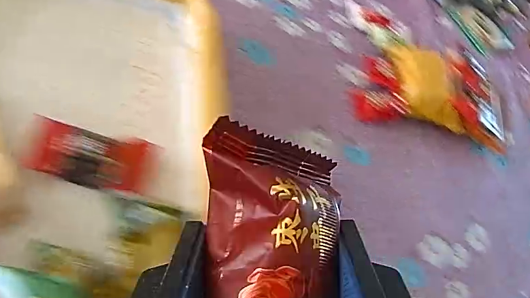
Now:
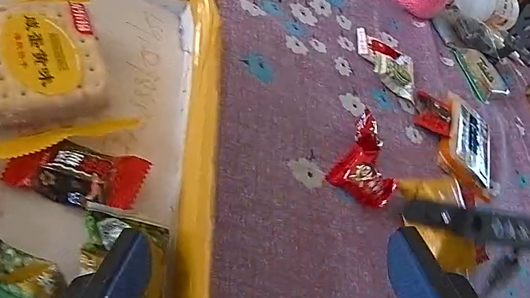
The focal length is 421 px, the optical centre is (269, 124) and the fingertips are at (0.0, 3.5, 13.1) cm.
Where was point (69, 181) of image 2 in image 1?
[93, 178]
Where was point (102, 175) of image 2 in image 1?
[122, 168]
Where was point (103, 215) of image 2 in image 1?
[128, 202]
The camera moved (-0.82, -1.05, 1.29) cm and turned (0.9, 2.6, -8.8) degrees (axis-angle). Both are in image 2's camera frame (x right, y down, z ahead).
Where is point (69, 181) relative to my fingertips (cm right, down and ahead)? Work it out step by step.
In image 1: (93, 178)
Lens distortion: too large to triangulate
Depth ≈ 16.9 cm
Right of the camera ≈ -8.8 cm
Down from the camera ≈ 2.5 cm
From the fingertips = (right, down, depth) - fingertips = (-8.8, 2.5, 16.9) - (0.0, 3.5, 13.1) = (-8.8, -1.0, 3.8) cm
Would closing now pinch that exact spot? no
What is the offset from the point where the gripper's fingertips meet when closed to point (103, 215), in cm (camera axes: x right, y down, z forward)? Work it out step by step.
In image 1: (128, 202)
Lens distortion: too large to triangulate
Depth ≈ 15.4 cm
Right of the camera ≈ -6.6 cm
Down from the camera ≈ 3.6 cm
From the fingertips = (right, down, depth) - fingertips = (-6.6, 3.6, 15.4) - (0.0, 3.5, 13.1) = (-6.6, 0.1, 2.3) cm
Would closing now pinch that exact spot? no
